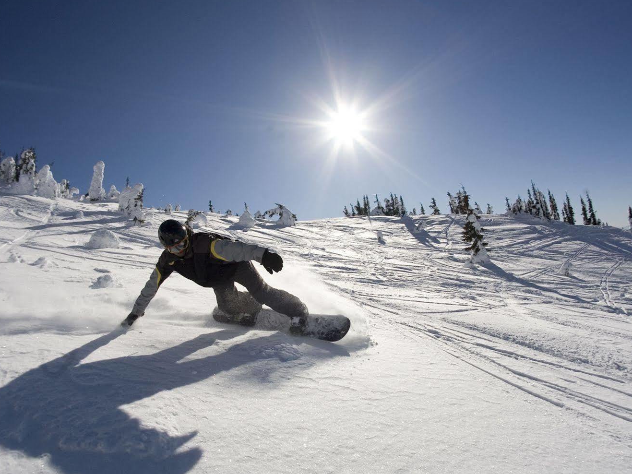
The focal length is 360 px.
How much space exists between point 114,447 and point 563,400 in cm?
291

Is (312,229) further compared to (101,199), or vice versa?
(101,199)

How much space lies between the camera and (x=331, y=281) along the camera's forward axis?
1048 cm

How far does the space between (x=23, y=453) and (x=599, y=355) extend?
4955 mm

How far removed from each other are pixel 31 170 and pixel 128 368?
68.9 metres

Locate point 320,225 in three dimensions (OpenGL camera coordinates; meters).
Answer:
(0.32, 0.81, -34.69)

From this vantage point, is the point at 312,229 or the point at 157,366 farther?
the point at 312,229

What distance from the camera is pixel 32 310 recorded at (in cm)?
356

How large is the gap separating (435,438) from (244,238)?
20.2 m

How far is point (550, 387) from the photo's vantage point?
2.84 m

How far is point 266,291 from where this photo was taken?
4.18 m

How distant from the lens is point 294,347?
3.19 metres

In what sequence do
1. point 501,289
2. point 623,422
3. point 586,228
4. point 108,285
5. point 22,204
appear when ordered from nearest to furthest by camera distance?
1. point 623,422
2. point 108,285
3. point 501,289
4. point 22,204
5. point 586,228

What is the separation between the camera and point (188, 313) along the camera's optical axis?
15.0 ft

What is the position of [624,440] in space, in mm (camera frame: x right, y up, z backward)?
(1762, -1179, -2030)

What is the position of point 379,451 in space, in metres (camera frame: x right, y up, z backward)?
(0.31, -1.06, -1.68)

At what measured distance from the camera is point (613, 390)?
288 cm

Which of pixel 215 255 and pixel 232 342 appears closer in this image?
pixel 232 342

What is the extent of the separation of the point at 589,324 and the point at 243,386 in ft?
20.7

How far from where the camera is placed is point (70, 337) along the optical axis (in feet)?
9.77

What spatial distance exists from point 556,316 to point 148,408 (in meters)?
7.47

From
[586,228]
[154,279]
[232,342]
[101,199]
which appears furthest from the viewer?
[101,199]

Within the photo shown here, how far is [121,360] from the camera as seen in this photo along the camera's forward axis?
2.56 m
